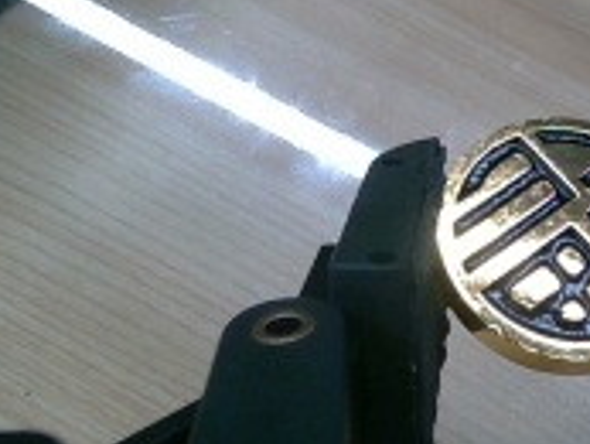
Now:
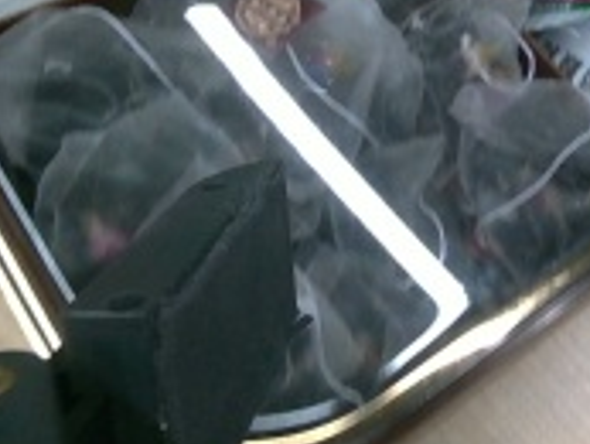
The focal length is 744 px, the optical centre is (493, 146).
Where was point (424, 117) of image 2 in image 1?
out of view
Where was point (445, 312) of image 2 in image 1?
out of view
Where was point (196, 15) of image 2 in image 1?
out of view
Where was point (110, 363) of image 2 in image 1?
on the gripper
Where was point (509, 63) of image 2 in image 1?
out of view
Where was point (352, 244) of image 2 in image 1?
out of view
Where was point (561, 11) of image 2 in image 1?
out of view
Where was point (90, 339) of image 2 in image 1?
on the gripper
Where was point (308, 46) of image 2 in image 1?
out of view
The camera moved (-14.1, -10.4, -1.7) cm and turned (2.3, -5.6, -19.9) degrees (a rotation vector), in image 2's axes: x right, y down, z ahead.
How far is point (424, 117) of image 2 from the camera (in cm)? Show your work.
Match in image 1: out of view, so can't triangulate
Depth by eye ≈ 17.4 cm
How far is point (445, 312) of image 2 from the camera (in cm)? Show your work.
Match in image 1: out of view, so can't triangulate
Depth by eye ≈ 15.7 cm
